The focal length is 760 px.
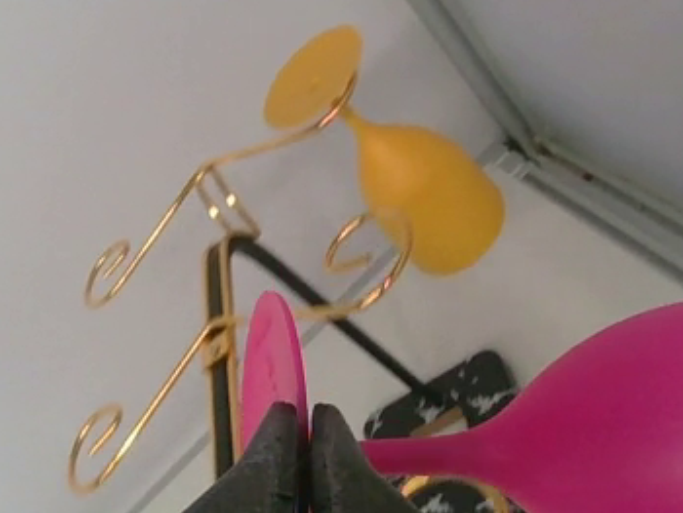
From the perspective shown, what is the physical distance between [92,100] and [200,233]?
0.161 metres

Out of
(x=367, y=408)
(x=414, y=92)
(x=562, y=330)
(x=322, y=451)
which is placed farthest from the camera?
(x=414, y=92)

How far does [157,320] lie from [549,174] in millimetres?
416

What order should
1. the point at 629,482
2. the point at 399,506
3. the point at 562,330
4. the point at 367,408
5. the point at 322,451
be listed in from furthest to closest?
the point at 367,408
the point at 562,330
the point at 629,482
the point at 322,451
the point at 399,506

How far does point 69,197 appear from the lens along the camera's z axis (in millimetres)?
681

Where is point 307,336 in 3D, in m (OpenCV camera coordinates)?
(-0.038, 0.088, 0.825)

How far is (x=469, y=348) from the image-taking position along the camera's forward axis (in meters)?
0.673

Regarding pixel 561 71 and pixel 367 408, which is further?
pixel 367 408

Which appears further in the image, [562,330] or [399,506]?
[562,330]

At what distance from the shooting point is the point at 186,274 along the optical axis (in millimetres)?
760

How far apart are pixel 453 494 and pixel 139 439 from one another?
0.399 metres

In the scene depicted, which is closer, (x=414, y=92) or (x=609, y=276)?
(x=609, y=276)

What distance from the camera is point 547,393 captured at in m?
0.180

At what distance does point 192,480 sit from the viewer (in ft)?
2.630

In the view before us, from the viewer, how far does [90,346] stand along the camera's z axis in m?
0.751

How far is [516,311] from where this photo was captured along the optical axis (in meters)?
0.666

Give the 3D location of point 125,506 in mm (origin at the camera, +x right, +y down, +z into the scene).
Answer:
(-250, 289, 851)

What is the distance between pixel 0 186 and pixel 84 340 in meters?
0.175

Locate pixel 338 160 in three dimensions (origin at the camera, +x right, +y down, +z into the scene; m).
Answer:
(-0.004, -0.094, 0.773)

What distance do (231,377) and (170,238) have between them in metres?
0.381

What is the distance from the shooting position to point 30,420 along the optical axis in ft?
2.492

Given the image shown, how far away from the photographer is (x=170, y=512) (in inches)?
31.28

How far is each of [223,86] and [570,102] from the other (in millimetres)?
305
